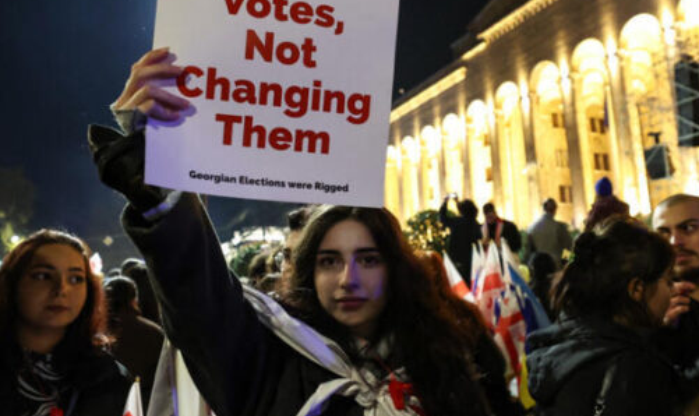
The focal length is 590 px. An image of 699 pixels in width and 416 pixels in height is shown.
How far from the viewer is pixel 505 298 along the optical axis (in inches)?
217

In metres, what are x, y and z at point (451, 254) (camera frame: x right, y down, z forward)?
(1.46, 0.68, 8.64)

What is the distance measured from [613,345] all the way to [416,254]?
86cm

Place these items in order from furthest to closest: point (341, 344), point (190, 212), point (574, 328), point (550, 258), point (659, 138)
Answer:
1. point (659, 138)
2. point (550, 258)
3. point (574, 328)
4. point (341, 344)
5. point (190, 212)

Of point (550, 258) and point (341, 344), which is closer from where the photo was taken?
point (341, 344)

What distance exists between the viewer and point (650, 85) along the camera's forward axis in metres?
29.7

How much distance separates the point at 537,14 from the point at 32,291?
36212 millimetres

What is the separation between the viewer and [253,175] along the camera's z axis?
157 cm

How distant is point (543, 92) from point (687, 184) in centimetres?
1262

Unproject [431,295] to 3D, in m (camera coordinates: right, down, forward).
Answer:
(0.29, 0.31, 2.09)

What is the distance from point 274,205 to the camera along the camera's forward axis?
194ft

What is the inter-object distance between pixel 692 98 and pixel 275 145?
2642cm

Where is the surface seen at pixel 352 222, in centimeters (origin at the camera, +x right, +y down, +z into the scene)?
(1, 5, 206)

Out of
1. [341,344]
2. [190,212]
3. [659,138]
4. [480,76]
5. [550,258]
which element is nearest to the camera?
[190,212]

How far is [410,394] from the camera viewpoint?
1769 mm

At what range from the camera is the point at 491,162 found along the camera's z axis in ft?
126

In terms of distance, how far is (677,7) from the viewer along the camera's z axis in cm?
2646

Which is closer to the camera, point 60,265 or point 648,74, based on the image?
point 60,265

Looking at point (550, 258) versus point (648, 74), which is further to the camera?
point (648, 74)

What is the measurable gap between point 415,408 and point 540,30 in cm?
3588

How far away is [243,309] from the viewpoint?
159 centimetres

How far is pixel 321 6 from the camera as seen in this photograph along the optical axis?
1707mm

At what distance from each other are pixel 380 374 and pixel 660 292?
1559 mm
